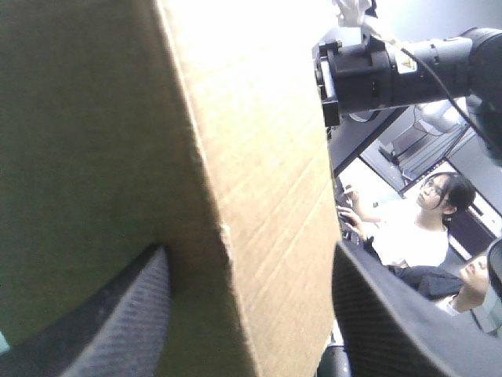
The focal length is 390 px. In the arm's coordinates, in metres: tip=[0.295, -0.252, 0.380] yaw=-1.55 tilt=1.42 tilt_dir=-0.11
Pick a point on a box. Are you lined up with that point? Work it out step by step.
Box: pixel (162, 121)
Spot straight below the gripper: (234, 286)
Error right in the image ≈ -0.048 m
Error up in the image ≈ 0.008 m
Image right, in the arm's axes = (cos(yaw), sin(yaw)) = (cos(-1.55), sin(-1.55)) = (0.021, -1.000)
Image up, in the arm's axes = (-sin(yaw), cos(yaw)) = (1.000, 0.021)
Move = error right × image right + error up × image up = -0.048 × (0.021, -1.000) + 0.008 × (1.000, 0.021) = (0.007, 0.048) m
Goal = tip + move = (0.295, -0.252) + (0.007, 0.048) = (0.302, -0.204) m
Distance to move = √(0.007² + 0.048²) = 0.049 m
Lined up (within 0.02 m)? 0.049 ≥ 0.02, so no
